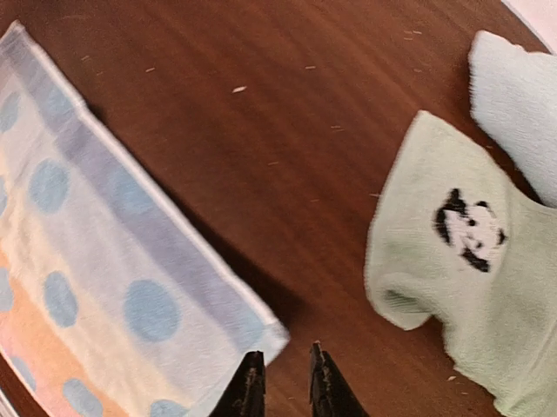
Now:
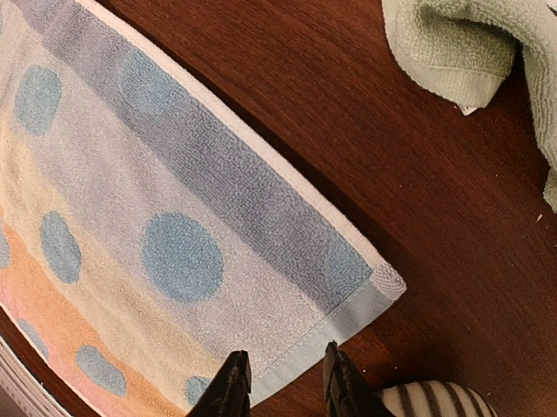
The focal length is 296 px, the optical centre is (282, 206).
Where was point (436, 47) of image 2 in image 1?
[392, 305]
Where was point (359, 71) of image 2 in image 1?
[343, 296]
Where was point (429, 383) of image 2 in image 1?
out of view
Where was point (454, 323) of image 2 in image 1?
out of view
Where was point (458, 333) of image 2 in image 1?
out of view
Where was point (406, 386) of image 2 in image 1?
out of view
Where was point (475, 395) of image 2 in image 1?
out of view
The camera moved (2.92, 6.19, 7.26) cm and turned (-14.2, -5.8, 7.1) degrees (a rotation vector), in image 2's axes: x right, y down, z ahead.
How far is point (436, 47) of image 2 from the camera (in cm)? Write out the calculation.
Same point in image 1: (392, 305)
Lens distortion: too large to triangulate
Depth by eye ≈ 7.9 cm
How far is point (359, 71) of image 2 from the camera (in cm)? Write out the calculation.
Same point in image 1: (343, 296)
Lens distortion: too large to triangulate
Depth by eye ≈ 11.1 cm
